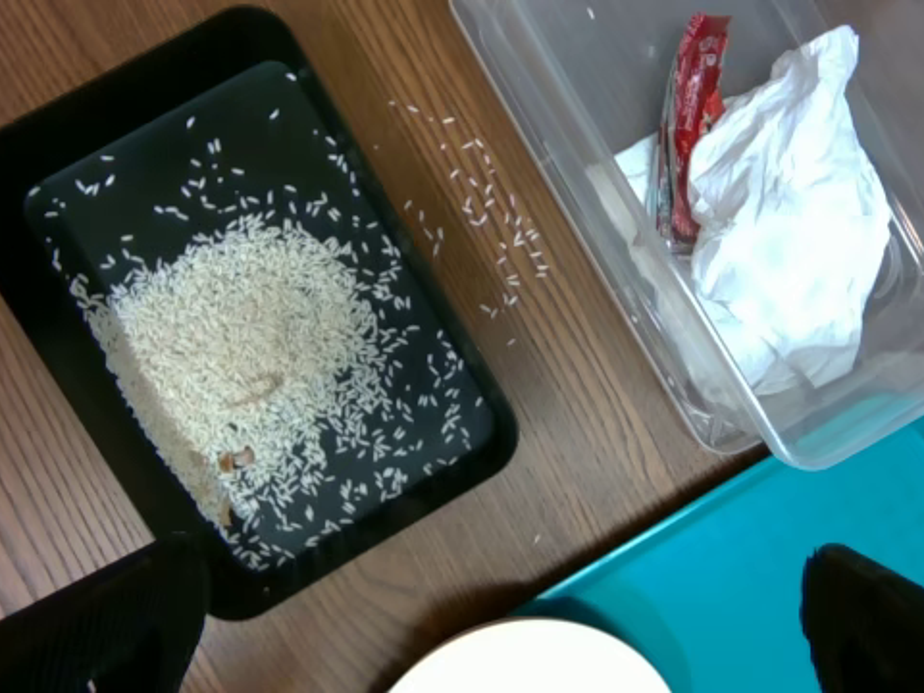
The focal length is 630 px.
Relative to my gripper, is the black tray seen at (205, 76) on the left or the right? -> left
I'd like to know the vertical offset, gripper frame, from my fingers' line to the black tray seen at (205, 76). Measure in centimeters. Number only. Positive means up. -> 5.7
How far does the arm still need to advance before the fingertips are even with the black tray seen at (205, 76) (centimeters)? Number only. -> 29.8
